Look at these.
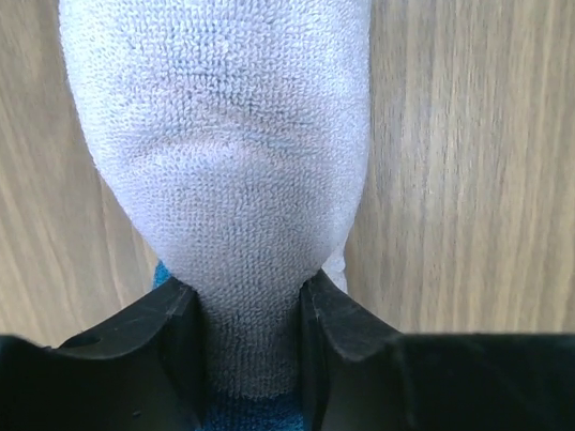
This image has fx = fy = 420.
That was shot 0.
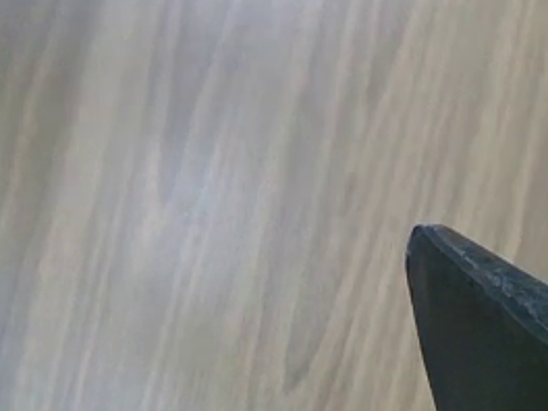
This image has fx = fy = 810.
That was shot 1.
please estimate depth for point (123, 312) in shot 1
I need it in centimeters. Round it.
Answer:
29 cm
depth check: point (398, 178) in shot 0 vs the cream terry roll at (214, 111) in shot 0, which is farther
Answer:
point (398, 178) in shot 0
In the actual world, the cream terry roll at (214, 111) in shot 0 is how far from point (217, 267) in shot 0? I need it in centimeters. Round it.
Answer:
4 cm
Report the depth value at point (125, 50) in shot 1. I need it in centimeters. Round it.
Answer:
28 cm
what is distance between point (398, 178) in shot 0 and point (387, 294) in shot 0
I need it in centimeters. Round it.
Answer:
6 cm
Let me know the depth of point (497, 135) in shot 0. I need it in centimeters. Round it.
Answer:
17 cm
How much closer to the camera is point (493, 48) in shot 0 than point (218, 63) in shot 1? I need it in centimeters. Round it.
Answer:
13 cm
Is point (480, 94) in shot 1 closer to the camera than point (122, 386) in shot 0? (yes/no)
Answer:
no
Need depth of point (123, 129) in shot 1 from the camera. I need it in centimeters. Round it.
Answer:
28 cm
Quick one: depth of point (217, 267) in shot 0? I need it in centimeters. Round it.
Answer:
10 cm
